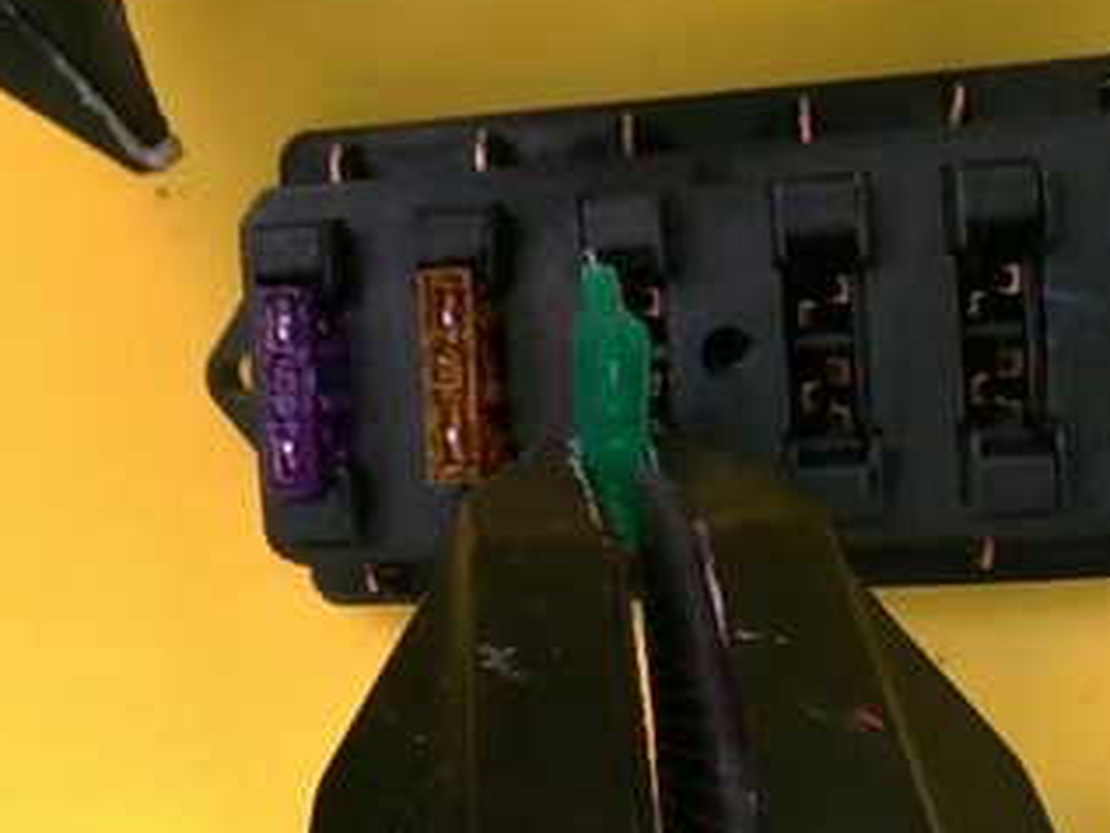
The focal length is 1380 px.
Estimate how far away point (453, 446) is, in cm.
12.2
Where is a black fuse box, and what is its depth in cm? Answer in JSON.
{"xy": [999, 299], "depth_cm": 11.5}
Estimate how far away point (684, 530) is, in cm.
8.0
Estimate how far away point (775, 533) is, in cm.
7.9
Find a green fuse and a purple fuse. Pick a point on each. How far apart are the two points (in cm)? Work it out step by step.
Green fuse: pixel (611, 351), depth: about 10.9 cm
Purple fuse: pixel (299, 358), depth: about 12.3 cm
Offset in the image plane: about 2.7 cm
Depth offset = 12.3 - 10.9 = 1.4 cm
Distance = sqrt(offset in the image plane^2 + depth offset^2) = sqrt(2.7^2 + 1.4^2) = 3.0 cm
